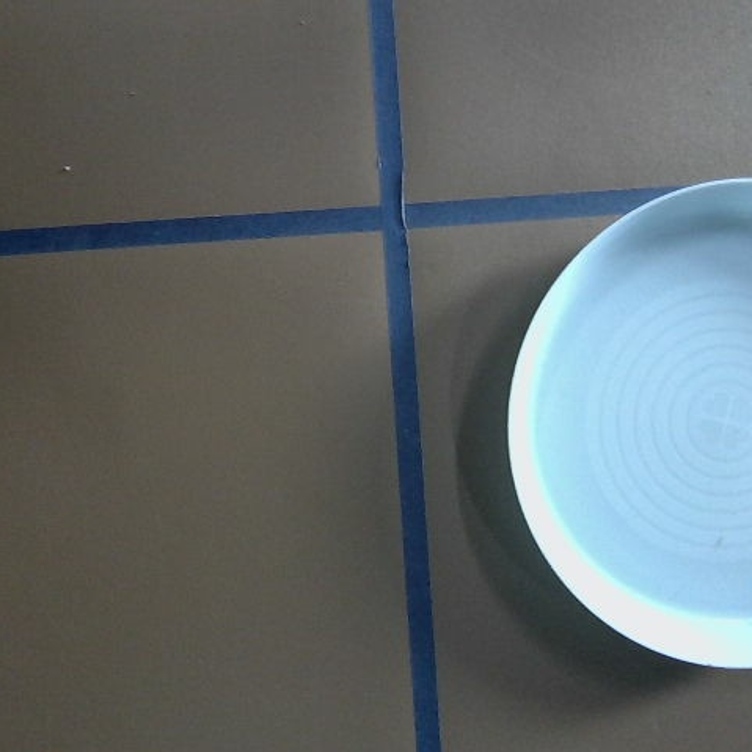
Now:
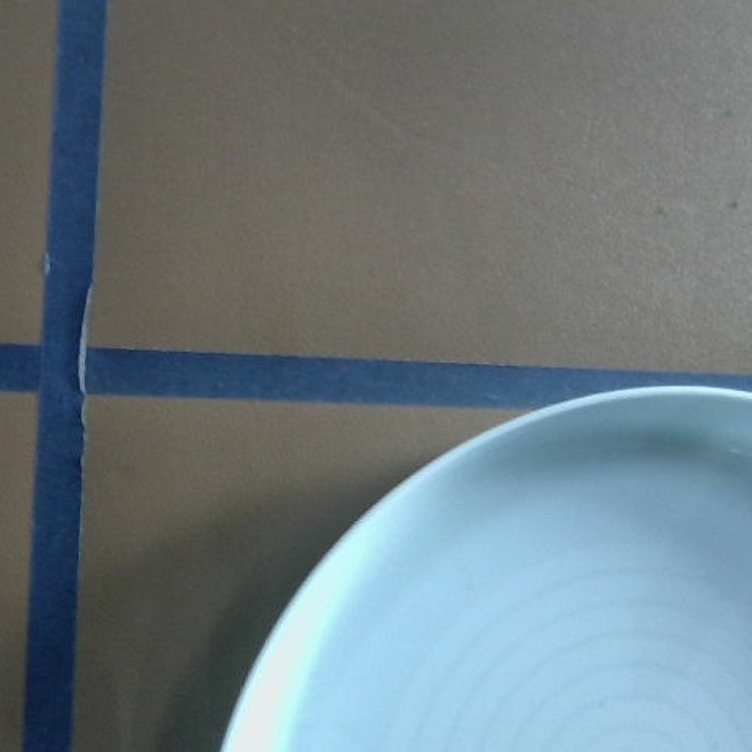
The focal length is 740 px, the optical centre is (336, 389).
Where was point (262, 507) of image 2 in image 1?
[505, 280]
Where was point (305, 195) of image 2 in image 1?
[509, 109]
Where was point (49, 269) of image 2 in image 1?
[380, 165]
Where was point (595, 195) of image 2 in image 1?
[670, 88]
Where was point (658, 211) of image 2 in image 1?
[708, 92]
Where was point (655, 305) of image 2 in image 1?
[711, 146]
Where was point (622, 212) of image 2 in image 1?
[687, 96]
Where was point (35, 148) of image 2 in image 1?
[366, 102]
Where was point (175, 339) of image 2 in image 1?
[449, 195]
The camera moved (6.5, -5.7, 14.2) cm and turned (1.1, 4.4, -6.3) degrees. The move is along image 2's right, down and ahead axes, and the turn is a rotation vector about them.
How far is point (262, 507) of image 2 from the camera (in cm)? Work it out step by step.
Match in image 1: (505, 280)
Lens distortion: small
With the camera's turn undone = (505, 280) rotated by (-1.1, -4.4, 6.3) degrees = (456, 312)
Shift in y = 312 - 507 = -195 px
Pixels from centre = 312 - 389 = -77 px
Depth = (focal length × move down - pixels from centre × move ahead) / shift = (740 × (-5.7) - (-77) × 14.2) / (-195) = (-4218 - (-1093.4)) / (-195) = -3124.6 / (-195) = 16.0 cm
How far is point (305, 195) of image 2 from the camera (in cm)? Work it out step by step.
Match in image 1: (509, 109)
Lens distortion: small
With the camera's turn undone = (509, 109) rotated by (-1.1, -4.4, 6.3) degrees = (477, 147)
Shift in x = 477 - 305 = 172 px
Pixels from centre = 477 - 336 = 141 px
Depth = (focal length × move right - pixels from centre × move ahead) / shift = (740 × 6.5 - 141 × 14.2) / 172 = (4810 - 2002.2) / 172 = 2807.8 / 172 = 16.3 cm
